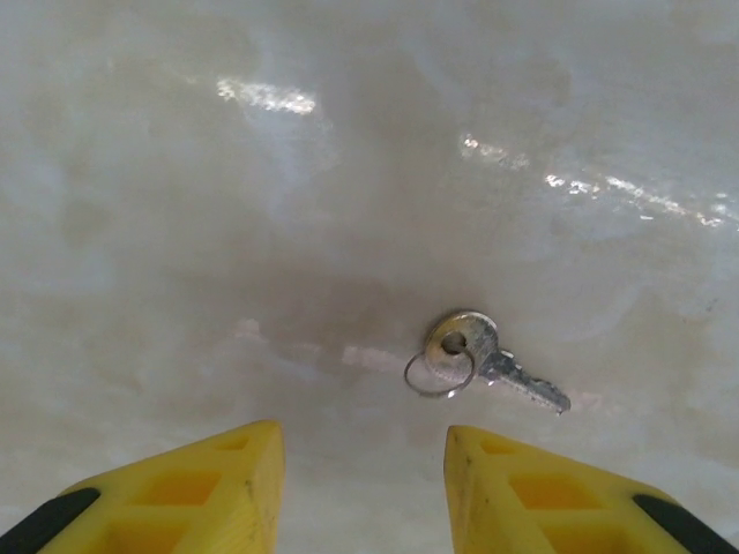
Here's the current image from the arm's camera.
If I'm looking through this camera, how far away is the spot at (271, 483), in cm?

About 8 cm

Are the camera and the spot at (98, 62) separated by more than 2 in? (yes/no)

Yes

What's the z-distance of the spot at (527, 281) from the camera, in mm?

About 110 mm

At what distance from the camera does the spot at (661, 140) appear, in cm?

About 10 cm

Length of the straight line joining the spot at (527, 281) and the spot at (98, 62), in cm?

About 11 cm

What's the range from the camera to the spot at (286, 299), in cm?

About 11 cm

